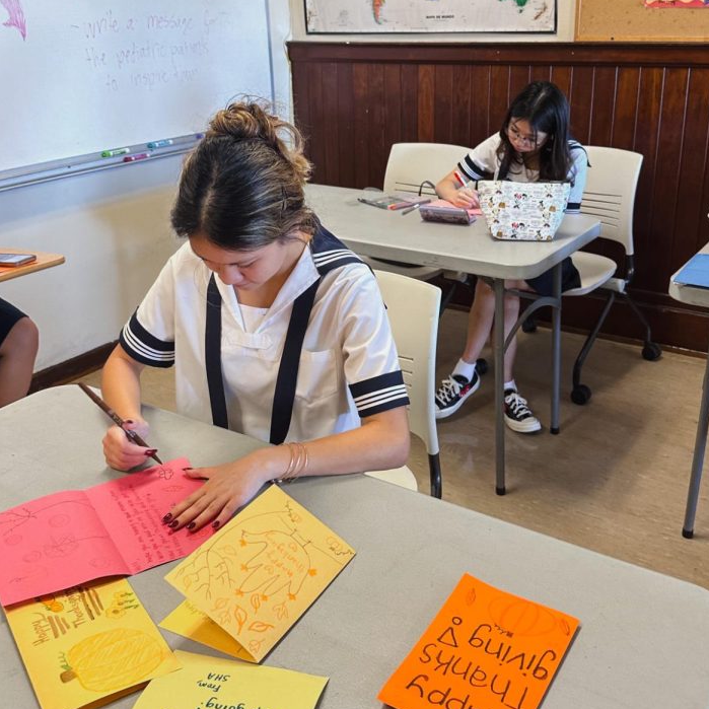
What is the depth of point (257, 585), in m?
0.890
